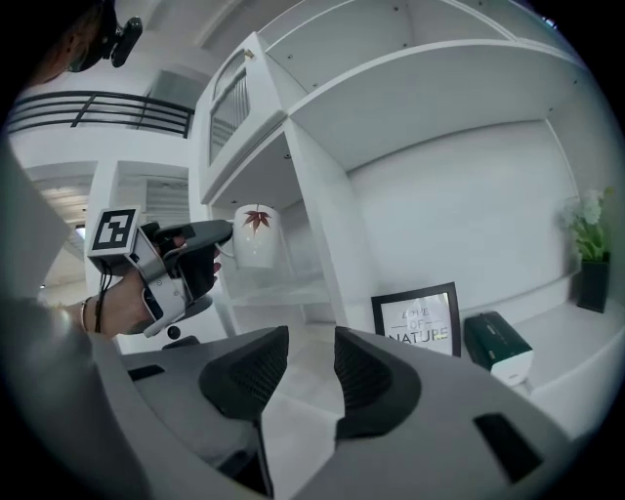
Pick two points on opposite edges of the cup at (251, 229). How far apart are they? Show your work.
Actual span ≈ 9.5 cm
Endpoints: (245, 268), (256, 204)
Apparent span = √((256 − 245)² + (268 − 204)²) = 65 px
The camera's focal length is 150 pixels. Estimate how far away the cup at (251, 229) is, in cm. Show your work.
Depth = focal length × actual span ÷ apparent span = 150 × 9.5 ÷ 65 = 21.9 cm
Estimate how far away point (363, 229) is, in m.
0.352
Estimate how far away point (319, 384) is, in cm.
29.2
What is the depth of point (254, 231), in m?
0.200
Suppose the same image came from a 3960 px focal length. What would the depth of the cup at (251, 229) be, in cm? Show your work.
Depth = focal length × actual span ÷ apparent span = 3960 × 9.5 ÷ 65 = 578.8 cm
